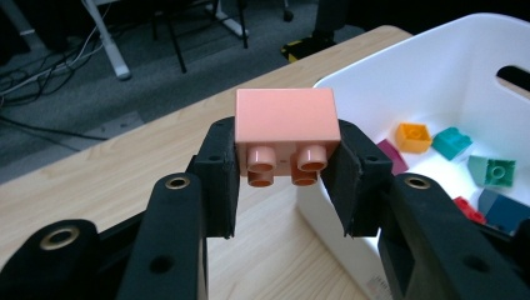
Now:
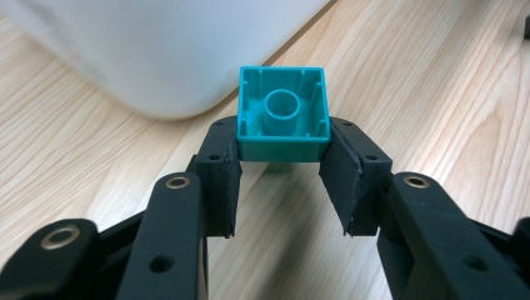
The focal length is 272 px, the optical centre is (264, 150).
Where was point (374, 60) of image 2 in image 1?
out of view
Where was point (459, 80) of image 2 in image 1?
out of view
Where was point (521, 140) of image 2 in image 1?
out of view
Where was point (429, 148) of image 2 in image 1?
out of view
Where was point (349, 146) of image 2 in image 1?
on the gripper
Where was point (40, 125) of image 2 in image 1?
[315, 290]
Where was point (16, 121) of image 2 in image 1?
[301, 282]
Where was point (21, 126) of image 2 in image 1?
[305, 287]
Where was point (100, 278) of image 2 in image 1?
on the gripper
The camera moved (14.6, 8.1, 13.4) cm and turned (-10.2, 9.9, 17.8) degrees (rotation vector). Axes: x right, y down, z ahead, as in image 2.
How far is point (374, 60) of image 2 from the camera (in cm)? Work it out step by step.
Same point in image 1: out of view, so can't triangulate
Depth by eye ≈ 15.5 cm
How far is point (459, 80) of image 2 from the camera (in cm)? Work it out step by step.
Same point in image 1: out of view, so can't triangulate
Depth by eye ≈ 14.7 cm
